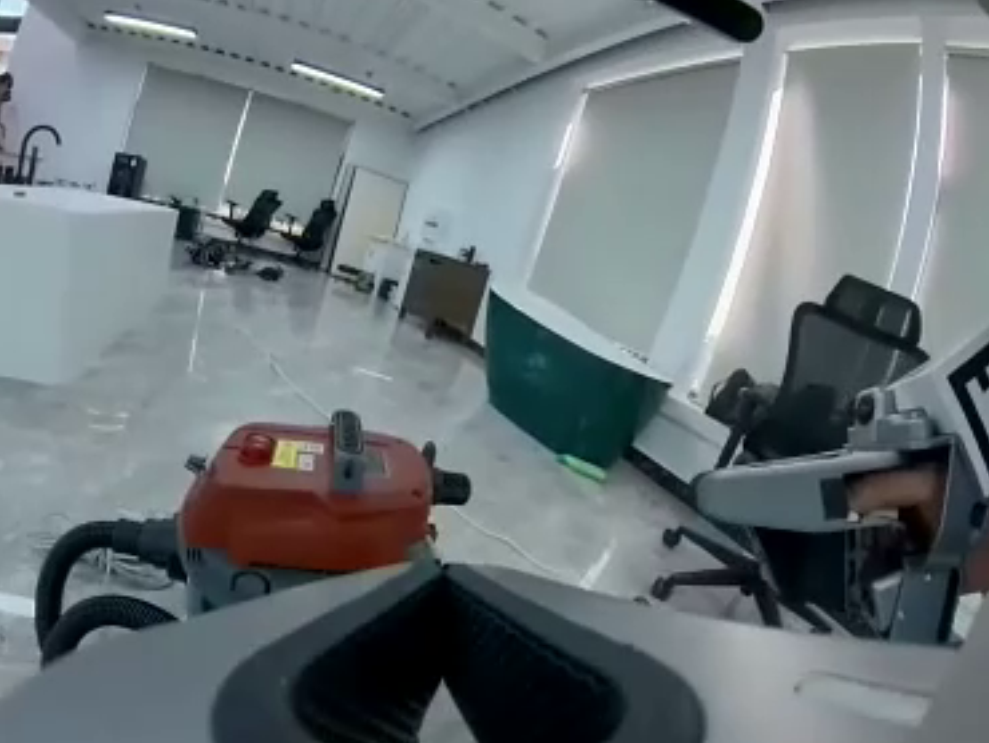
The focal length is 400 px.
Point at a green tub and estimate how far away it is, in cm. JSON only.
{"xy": [576, 396], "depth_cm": 180.7}
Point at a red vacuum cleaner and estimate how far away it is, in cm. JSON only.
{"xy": [306, 493], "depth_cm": 39.0}
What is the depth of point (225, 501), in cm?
37.5
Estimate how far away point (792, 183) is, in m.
1.586
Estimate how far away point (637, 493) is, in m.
1.730
